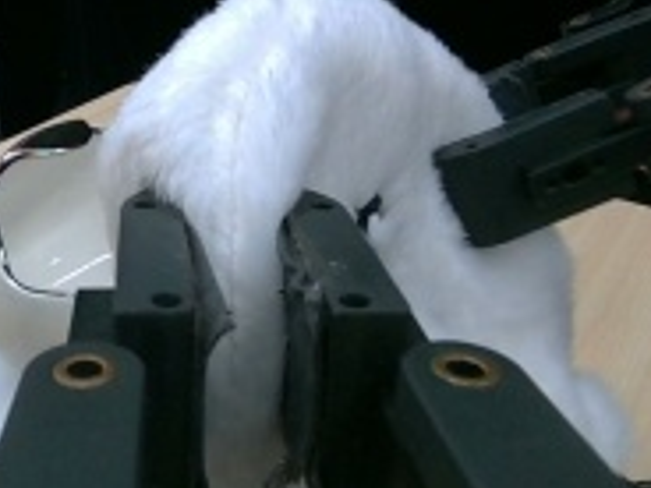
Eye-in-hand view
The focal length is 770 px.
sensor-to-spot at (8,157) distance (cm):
29.7
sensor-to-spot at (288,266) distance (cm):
9.8
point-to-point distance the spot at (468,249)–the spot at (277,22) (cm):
7.0
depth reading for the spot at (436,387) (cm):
7.3
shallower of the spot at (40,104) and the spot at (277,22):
spot at (277,22)
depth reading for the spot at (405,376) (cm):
7.4
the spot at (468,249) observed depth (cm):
17.9
